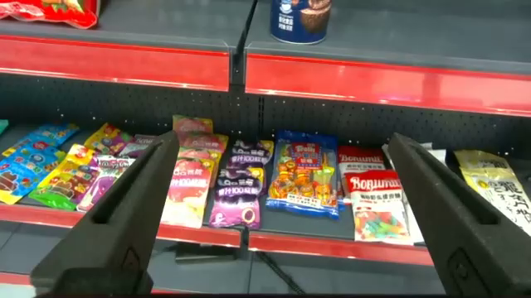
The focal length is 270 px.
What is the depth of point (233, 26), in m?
0.315
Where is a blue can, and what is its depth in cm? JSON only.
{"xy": [299, 16], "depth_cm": 26.8}
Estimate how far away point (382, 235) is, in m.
0.555
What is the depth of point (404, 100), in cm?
28.0
